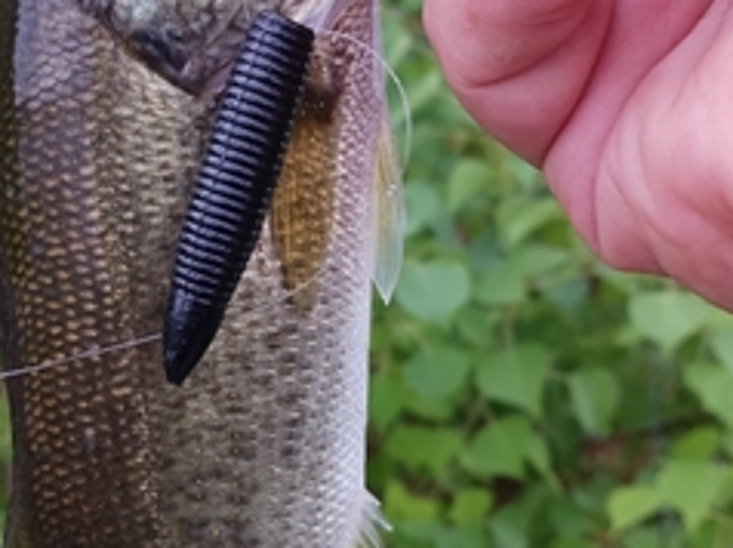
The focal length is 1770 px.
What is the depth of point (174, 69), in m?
0.28
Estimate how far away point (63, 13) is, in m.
0.28
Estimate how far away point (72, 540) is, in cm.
28.9
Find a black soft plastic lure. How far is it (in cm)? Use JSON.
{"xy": [235, 186], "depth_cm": 25.5}
